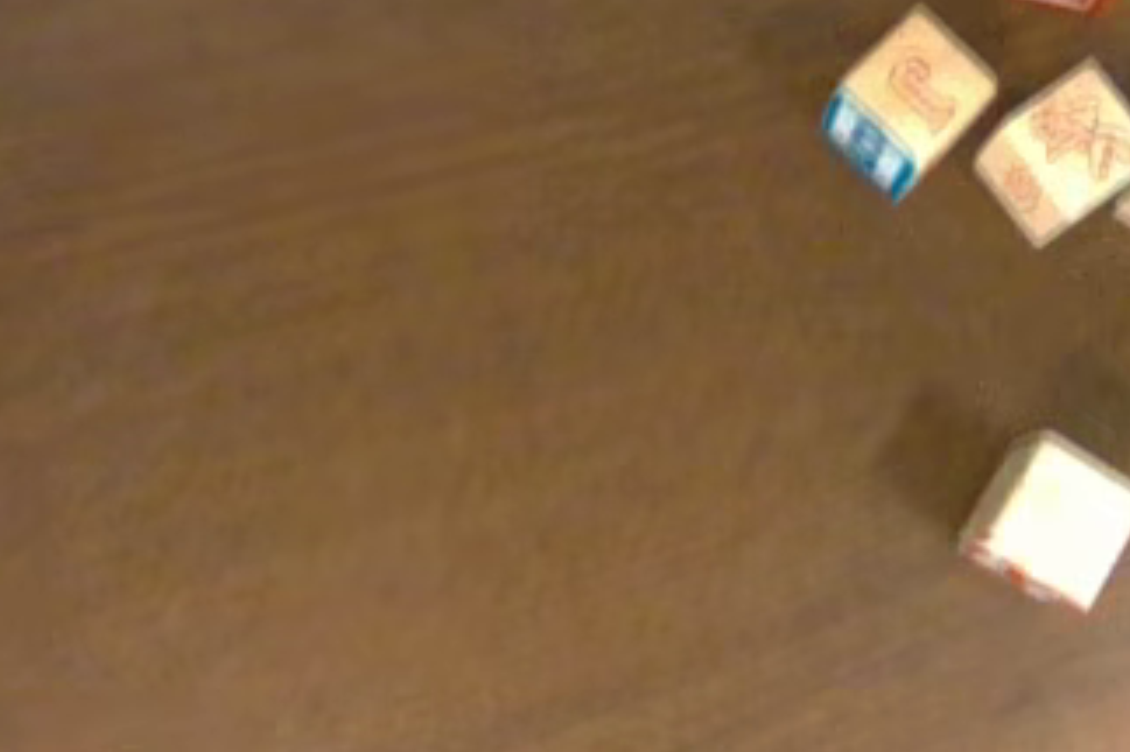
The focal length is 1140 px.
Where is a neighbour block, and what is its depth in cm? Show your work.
Location: (1068, 148)
Opposite edges: (1000, 203), (1124, 106)
Size in the image = sqrt((1124 - 1000)^2 + (203 - 106)^2) = 157 px
Physical size: about 4.0 cm
Depth = focal length * physical size / size in the image = 1140 * 4.0 / 157 = 29.0 cm
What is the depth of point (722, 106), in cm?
32.5
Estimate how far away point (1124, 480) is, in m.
0.29
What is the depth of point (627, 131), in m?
0.32
